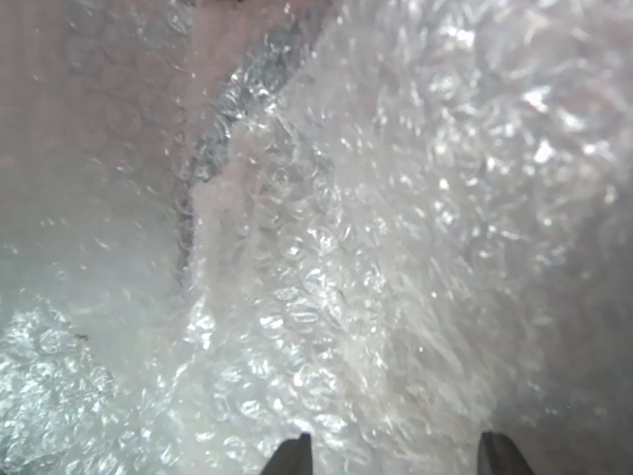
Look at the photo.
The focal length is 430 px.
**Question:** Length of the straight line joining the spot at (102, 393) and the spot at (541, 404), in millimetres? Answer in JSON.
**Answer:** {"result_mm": 184}

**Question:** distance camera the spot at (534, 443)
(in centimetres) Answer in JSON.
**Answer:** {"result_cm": 10.0}

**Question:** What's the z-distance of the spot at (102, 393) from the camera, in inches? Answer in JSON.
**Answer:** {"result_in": 8.3}

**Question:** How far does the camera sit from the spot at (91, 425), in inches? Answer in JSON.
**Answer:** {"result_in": 8.5}

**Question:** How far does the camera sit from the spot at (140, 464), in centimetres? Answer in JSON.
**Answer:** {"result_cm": 20.9}

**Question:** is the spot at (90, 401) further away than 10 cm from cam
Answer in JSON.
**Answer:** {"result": true}

